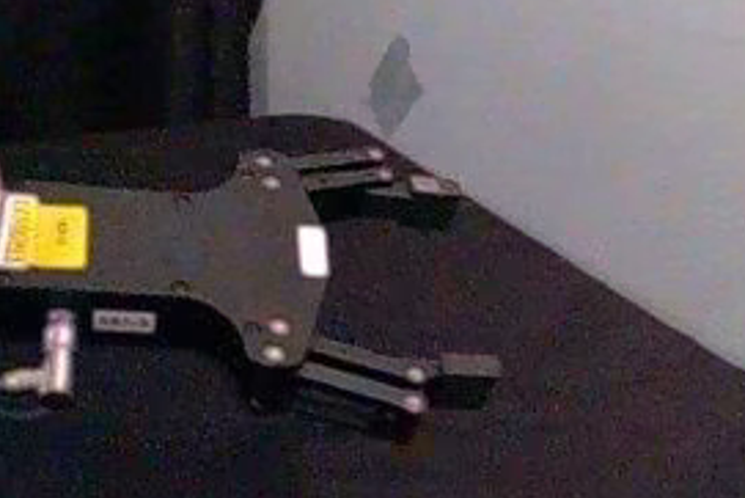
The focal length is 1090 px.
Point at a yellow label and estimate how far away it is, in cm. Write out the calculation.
Pixel: (45, 232)
Edge pixels: (6, 232), (89, 232)
Span in the image = 89 - 6 = 83 px
Physical span ≈ 2.3 cm
Distance from the camera = focal length · physical span / span in the image = 1090 · 2.3 / 83 = 30.2 cm
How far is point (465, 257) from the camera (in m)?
0.652
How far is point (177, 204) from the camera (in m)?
0.336
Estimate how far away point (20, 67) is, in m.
0.903
